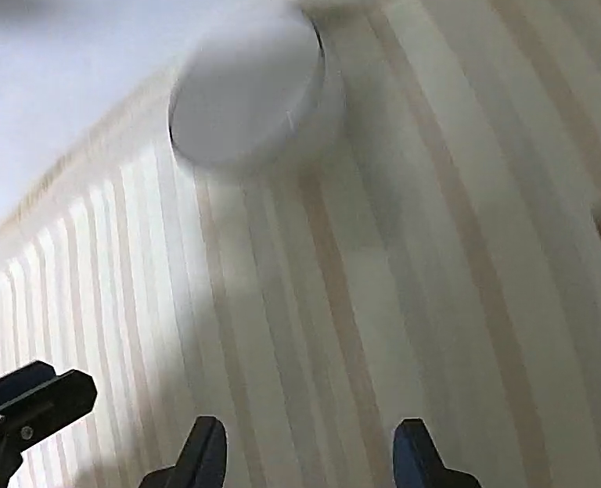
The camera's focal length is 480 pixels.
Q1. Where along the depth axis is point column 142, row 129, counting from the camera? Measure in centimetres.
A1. 36.1 centimetres

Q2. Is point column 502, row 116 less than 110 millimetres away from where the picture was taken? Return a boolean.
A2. False

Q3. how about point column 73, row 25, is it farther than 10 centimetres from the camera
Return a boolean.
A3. True

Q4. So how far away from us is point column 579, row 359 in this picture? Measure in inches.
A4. 7.4 inches

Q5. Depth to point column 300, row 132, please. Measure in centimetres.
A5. 25.4 centimetres

